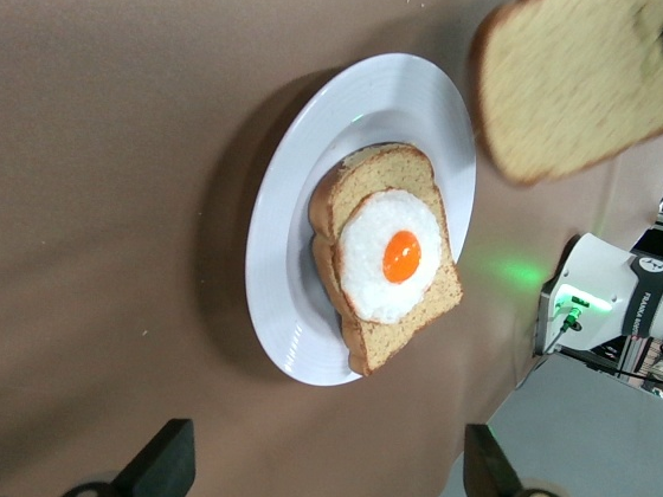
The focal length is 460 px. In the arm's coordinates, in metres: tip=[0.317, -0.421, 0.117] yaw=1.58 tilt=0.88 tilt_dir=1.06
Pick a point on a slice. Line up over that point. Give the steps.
Slice: at (385, 166)
Going straight down, the gripper lands at: (165, 318)
Error right in the image ≈ 0.149 m
Error up in the image ≈ 0.055 m
Image right, in the arm's axes = (cos(yaw), sin(yaw)) = (cos(1.58), sin(1.58)) = (-0.009, 1.000)
Image up, in the arm's axes = (-sin(yaw), cos(yaw)) = (-1.000, -0.009)
Move = error right × image right + error up × image up = 0.149 × (-0.009, 1.000) + 0.055 × (-1.000, -0.009) = (-0.056, 0.149) m
New position = tip + move = (0.317, -0.421) + (-0.056, 0.149) = (0.261, -0.272) m
Distance to move = √((-0.056)² + 0.149²) = 0.159 m
Lined up before moving (within 0.02 m)? 0.159 ≥ 0.02, so no
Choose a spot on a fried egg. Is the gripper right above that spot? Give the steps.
Fried egg: at (391, 239)
Going straight down, the gripper lands at: (165, 318)
Error right in the image ≈ 0.136 m
Error up in the image ≈ 0.013 m
Image right, in the arm's axes = (cos(yaw), sin(yaw)) = (cos(1.58), sin(1.58)) = (-0.009, 1.000)
Image up, in the arm's axes = (-sin(yaw), cos(yaw)) = (-1.000, -0.009)
Move = error right × image right + error up × image up = 0.136 × (-0.009, 1.000) + 0.013 × (-1.000, -0.009) = (-0.014, 0.136) m
New position = tip + move = (0.317, -0.421) + (-0.014, 0.136) = (0.303, -0.285) m
Distance to move = √((-0.014)² + 0.136²) = 0.137 m
Lined up (within 0.02 m)? 0.137 ≥ 0.02, so no
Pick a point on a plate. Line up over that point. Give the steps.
Plate: at (396, 97)
Going straight down, the gripper lands at: (165, 318)
Error right in the image ≈ 0.147 m
Error up in the image ≈ 0.098 m
Image right, in the arm's axes = (cos(yaw), sin(yaw)) = (cos(1.58), sin(1.58)) = (-0.009, 1.000)
Image up, in the arm's axes = (-sin(yaw), cos(yaw)) = (-1.000, -0.009)
Move = error right × image right + error up × image up = 0.147 × (-0.009, 1.000) + 0.098 × (-1.000, -0.009) = (-0.099, 0.146) m
New position = tip + move = (0.317, -0.421) + (-0.099, 0.146) = (0.218, -0.275) m
Distance to move = √((-0.099)² + 0.146²) = 0.176 m
Lined up before moving (within 0.02 m)? 0.176 ≥ 0.02, so no
